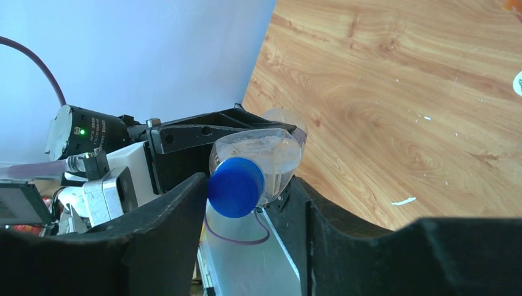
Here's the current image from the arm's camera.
From the image, the width of the blue cap at (x=236, y=182) is estimated at 0.028 m.
The blue cap at (x=236, y=182) sits 0.139 m from the camera.
